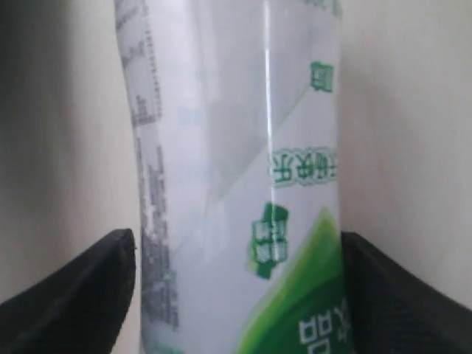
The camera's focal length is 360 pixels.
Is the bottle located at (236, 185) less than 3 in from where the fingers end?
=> yes
